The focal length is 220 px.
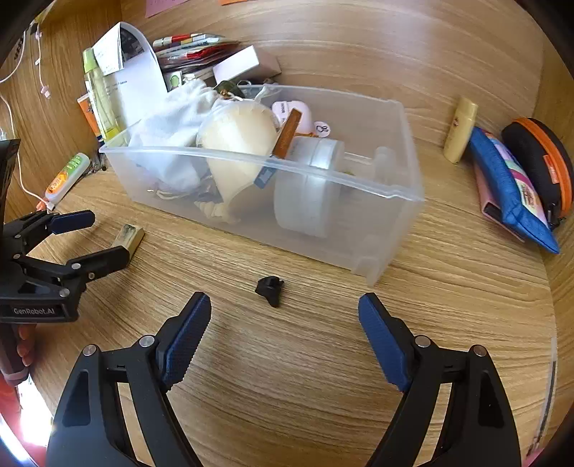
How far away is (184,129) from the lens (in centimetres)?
15.0

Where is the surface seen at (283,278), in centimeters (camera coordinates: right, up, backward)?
(0.0, -2.6, -14.4)

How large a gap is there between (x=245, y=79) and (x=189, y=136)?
175mm

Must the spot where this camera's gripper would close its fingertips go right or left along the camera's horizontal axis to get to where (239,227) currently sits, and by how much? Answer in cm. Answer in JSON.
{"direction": "left", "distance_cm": 3.3}

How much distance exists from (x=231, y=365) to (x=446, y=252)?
18.3 cm

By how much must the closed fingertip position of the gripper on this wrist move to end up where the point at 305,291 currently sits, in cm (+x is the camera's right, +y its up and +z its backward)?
(1.3, 0.3, -0.9)

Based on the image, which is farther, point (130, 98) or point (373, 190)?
point (130, 98)

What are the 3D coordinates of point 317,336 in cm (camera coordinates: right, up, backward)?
(2.0, -5.7, -11.9)

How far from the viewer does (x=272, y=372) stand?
0.11m

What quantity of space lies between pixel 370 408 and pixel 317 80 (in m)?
0.38

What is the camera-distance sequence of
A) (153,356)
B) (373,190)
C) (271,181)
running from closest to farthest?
(153,356)
(373,190)
(271,181)

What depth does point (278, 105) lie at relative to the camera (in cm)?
17.8

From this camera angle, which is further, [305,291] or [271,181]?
[305,291]

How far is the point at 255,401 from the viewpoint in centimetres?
9.6

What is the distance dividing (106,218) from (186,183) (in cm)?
14.5

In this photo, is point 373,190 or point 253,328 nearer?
point 373,190

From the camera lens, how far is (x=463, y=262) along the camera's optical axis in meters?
0.14

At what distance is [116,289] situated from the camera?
137 millimetres

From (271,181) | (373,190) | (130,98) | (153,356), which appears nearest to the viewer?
(153,356)

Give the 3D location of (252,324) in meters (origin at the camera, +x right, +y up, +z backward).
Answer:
(-0.019, -0.051, -0.125)

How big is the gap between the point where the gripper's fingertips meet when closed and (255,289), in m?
0.02

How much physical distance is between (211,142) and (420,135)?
313mm

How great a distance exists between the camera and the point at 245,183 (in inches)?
4.50

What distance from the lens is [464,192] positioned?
0.20 metres

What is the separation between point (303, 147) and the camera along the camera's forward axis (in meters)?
0.12

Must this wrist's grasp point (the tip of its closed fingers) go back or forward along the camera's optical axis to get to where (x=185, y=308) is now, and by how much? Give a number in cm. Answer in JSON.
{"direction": "back", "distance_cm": 3.9}
